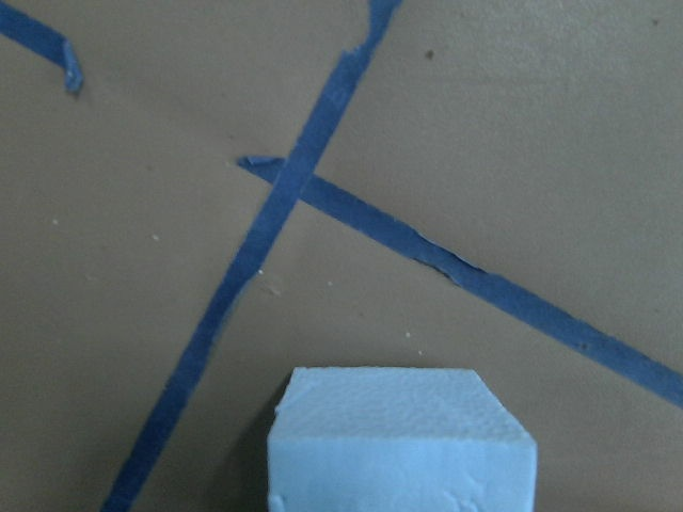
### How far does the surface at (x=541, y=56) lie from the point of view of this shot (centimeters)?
15.6 centimeters

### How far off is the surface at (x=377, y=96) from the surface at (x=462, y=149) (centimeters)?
3.3 centimeters

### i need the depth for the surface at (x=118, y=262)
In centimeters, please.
16.5 centimeters

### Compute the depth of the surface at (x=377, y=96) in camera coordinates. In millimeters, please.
159 millimeters

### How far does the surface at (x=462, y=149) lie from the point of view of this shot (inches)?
6.3 inches

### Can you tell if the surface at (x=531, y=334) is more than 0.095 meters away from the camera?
yep

